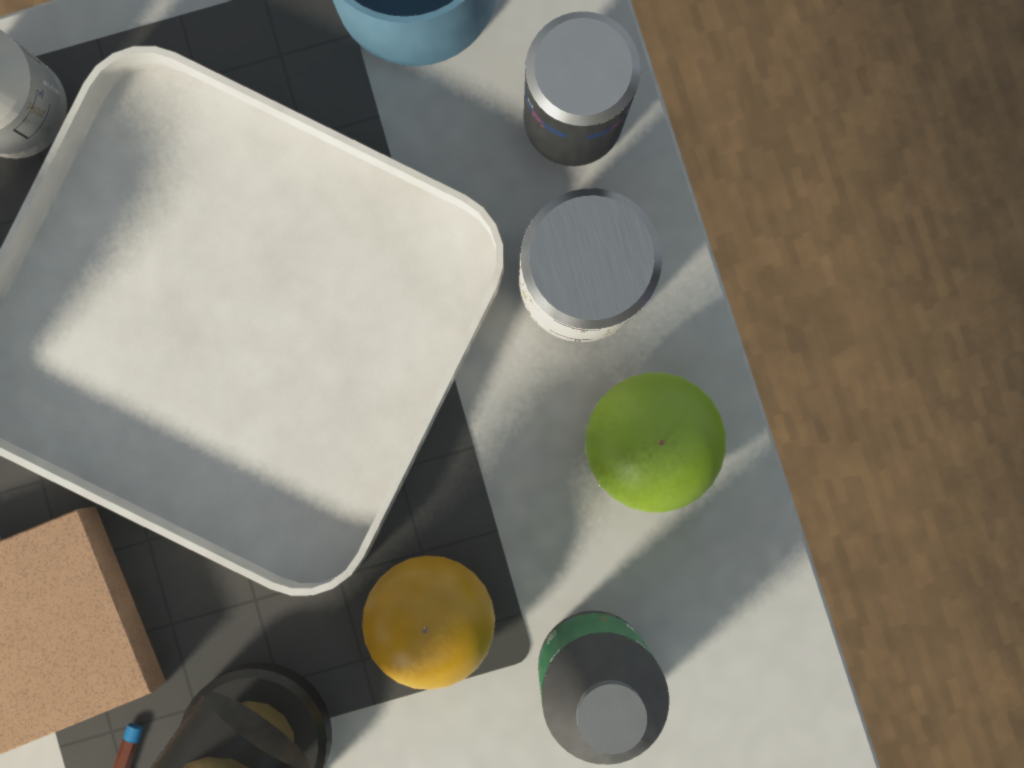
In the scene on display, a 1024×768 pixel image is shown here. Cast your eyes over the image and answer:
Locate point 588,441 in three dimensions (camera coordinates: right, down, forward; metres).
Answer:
(0.039, 0.029, 0.913)

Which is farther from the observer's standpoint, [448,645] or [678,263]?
[678,263]

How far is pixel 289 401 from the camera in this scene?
3.120 feet

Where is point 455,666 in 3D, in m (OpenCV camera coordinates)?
(-0.028, 0.141, 0.896)

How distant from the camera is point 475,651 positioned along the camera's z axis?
899 mm

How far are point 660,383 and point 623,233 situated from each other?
0.099 metres

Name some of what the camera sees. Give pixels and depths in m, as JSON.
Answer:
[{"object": "can", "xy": [588, 264], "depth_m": 0.835}, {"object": "bottle", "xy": [601, 688], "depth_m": 0.774}]

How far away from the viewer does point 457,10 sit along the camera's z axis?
86.7cm

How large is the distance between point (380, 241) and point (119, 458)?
7.05 inches

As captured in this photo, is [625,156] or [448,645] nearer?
[448,645]

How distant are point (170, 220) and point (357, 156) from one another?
105 mm

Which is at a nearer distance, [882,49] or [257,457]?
[257,457]

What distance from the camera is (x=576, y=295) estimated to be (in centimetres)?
83.4

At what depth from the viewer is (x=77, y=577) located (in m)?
0.912

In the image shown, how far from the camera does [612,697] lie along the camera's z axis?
774 millimetres

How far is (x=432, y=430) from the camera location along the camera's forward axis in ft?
3.129

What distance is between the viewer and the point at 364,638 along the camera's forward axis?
91.5 centimetres

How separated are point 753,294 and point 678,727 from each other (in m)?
0.945
